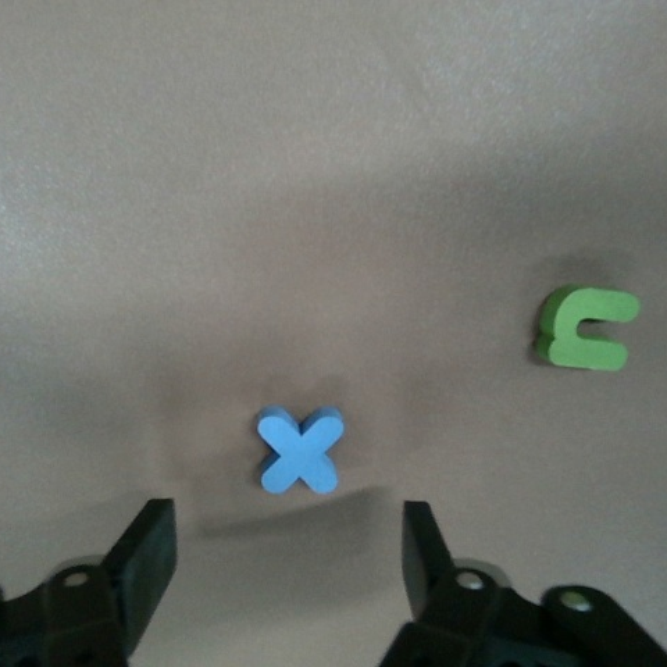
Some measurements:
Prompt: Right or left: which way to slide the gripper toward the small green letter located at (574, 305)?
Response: right

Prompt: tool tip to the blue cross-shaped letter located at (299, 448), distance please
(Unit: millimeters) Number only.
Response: 33

